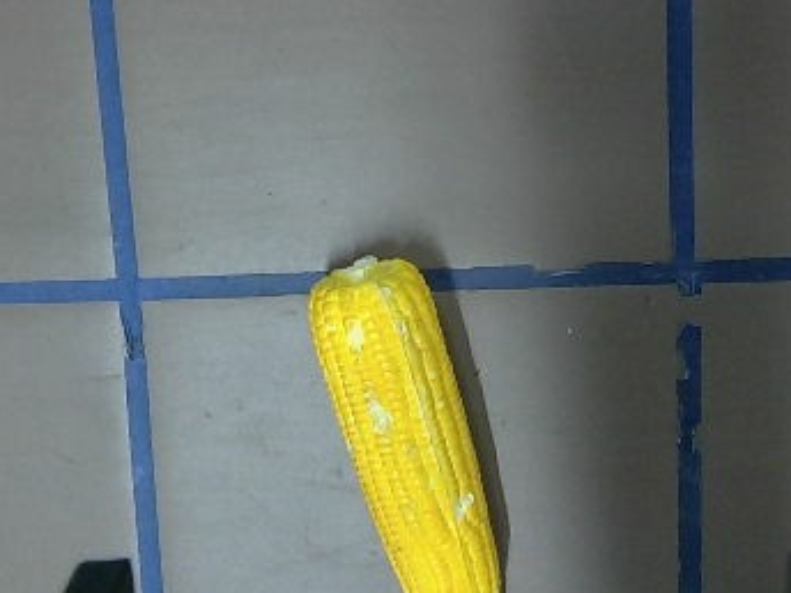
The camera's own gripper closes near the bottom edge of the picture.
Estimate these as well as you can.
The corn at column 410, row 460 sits 254 mm from the gripper's fingertips.
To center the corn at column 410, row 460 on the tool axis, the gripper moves 1 mm to the right and 71 mm down.
